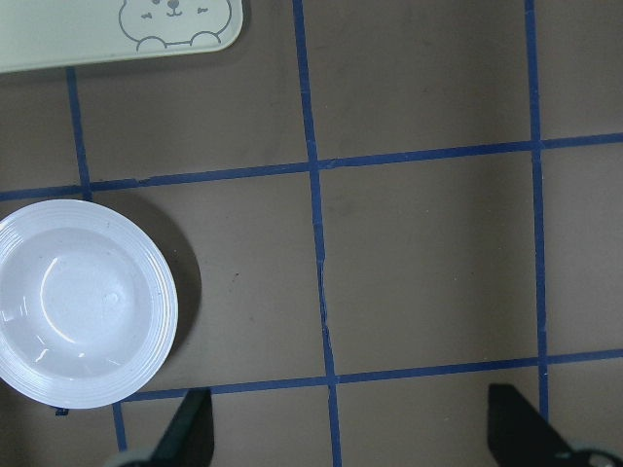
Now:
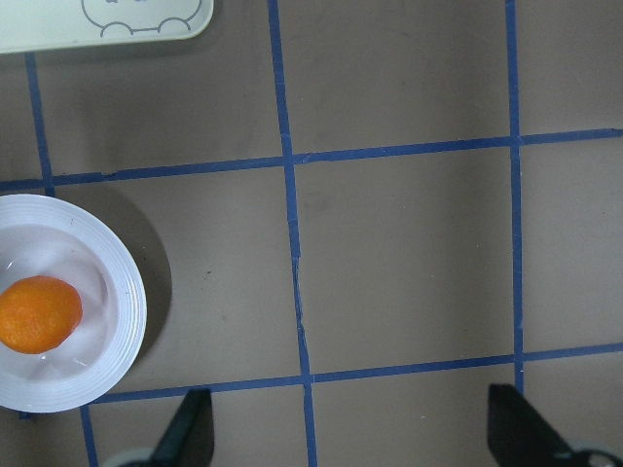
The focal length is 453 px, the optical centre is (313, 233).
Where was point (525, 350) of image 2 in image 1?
[548, 353]
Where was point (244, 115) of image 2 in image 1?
[271, 123]
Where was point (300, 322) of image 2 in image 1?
[325, 323]
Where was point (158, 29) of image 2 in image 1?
[190, 43]
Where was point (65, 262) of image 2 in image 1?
[101, 263]
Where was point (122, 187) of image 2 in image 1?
[155, 192]
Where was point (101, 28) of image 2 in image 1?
[137, 43]
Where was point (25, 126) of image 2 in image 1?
[65, 136]
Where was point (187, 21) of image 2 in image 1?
[217, 35]
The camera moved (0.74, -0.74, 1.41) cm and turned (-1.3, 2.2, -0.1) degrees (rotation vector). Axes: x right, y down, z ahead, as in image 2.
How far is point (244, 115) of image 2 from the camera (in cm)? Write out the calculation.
Same point in image 1: (271, 123)
Lens distortion: small
With the camera's turn undone = (271, 123) rotated by (1.3, -2.2, 0.1) degrees = (253, 111)
Shift in x = 253 - 244 = 9 px, too small to triangulate
Depth ~ 46.0 cm
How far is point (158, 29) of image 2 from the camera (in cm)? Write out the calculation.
Same point in image 1: (190, 43)
Lens distortion: small
With the camera's turn undone = (190, 43) rotated by (1.3, -2.2, 0.1) degrees = (170, 28)
Shift in x = 170 - 158 = 12 px
Pixels from centre = 170 - 313 = -143 px
Depth = (focal length * move right - pixels from centre * move ahead) / shift = (453 * 0.74 - (-143) * 1.41) / 12 = (335.22 - (-201.63)) / 12 = 536.85 / 12 = 44.7 cm
